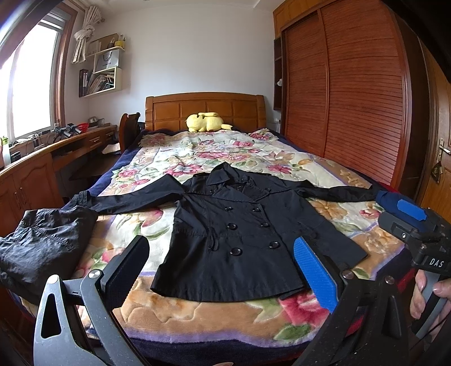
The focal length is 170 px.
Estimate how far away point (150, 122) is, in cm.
172.2
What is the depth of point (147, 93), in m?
1.659
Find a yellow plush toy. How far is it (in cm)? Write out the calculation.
Position in the image: (201, 122)
Endpoints: (186, 123), (223, 120)
Span in the image = √((223 − 186)² + (123 − 120)²) = 37 px
Real span ≈ 36.4 cm
Depth = focal length × real span ÷ span in the image = 170 × 36.4 ÷ 37 = 167.2 cm
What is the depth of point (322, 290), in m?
0.065
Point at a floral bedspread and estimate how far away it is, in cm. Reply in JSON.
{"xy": [148, 315], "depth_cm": 19.7}
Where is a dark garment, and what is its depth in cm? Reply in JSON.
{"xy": [238, 223], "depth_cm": 46.2}
